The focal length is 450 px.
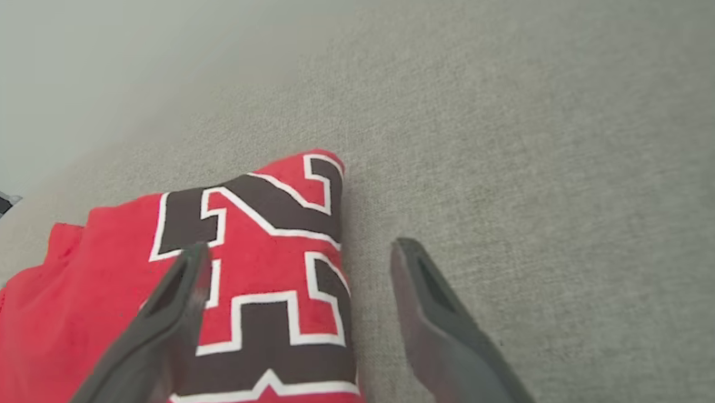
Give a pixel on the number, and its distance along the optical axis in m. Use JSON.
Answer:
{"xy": [267, 346], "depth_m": 0.122}

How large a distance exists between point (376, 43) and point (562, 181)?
0.137m

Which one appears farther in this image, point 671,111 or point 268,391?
point 671,111

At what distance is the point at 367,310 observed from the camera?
6.00 inches

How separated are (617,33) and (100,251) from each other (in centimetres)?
19.9

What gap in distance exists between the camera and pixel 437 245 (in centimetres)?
15.3

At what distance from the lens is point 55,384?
0.467 ft

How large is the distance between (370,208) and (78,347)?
117 millimetres

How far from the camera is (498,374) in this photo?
7.4cm

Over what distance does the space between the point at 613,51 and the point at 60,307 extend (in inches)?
8.54

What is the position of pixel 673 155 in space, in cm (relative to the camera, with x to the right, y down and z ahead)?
(8.5, -1.2, 13.2)

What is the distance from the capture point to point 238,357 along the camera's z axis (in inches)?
4.76

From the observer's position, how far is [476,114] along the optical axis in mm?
176

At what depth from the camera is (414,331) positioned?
0.090 m

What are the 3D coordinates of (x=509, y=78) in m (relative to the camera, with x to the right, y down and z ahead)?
(0.056, -0.046, 0.178)

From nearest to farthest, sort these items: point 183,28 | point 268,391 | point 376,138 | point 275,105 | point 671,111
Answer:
point 268,391, point 671,111, point 376,138, point 275,105, point 183,28

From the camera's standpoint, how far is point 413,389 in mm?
132

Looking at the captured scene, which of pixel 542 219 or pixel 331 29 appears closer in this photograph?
pixel 542 219
